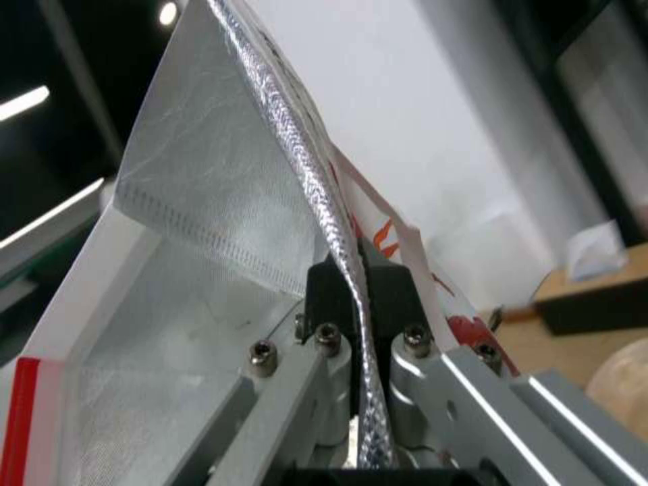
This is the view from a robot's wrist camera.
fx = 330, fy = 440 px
the spot at pixel (x=359, y=115) range from camera:
106.1 centimeters
true distance the spot at pixel (x=565, y=245) to the spot at pixel (x=586, y=81):
41.2 centimeters
the spot at pixel (x=615, y=271) camera range:
62.2 centimeters
viewer distance to the spot at pixel (x=605, y=129):
92.9 centimeters
the spot at pixel (x=586, y=81) or the spot at pixel (x=565, y=245) in front:
the spot at pixel (x=565, y=245)
